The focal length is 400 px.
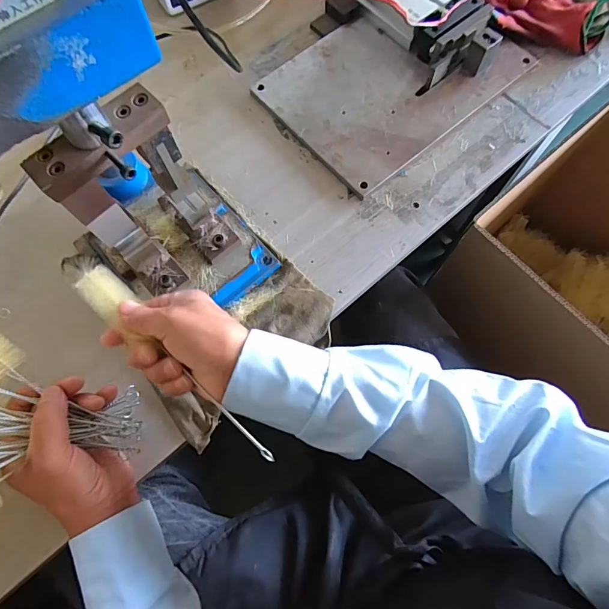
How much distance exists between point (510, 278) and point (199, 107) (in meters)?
0.466

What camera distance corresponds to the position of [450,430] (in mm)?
307

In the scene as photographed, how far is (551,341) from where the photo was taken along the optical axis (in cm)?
48.5

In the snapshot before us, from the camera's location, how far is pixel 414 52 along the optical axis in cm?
53.4

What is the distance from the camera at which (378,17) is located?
554 millimetres

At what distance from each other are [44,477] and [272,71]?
53.5 cm

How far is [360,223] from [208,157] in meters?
0.215

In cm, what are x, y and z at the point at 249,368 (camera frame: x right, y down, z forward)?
(-4.1, 4.8, 30.0)

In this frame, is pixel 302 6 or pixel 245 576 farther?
pixel 302 6

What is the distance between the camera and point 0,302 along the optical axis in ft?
1.448

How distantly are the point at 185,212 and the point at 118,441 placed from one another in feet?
0.759

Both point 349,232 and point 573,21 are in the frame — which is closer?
point 349,232

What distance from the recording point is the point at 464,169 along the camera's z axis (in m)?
0.493

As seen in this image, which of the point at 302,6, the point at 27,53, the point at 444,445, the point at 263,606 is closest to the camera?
the point at 27,53

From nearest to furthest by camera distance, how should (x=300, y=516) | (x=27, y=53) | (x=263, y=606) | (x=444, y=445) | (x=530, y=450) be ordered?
(x=27, y=53) → (x=530, y=450) → (x=444, y=445) → (x=263, y=606) → (x=300, y=516)

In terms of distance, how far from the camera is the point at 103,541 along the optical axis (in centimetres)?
32.4

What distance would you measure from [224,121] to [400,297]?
33.5cm

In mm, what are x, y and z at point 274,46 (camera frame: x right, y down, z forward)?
(-43, -369, 569)

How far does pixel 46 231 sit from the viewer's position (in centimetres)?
46.8

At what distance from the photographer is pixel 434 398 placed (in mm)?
311

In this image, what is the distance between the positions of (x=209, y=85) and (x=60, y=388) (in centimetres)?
43.2

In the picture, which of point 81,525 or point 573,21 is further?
point 573,21

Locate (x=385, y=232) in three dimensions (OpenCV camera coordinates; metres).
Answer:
(0.096, -0.085, 0.468)
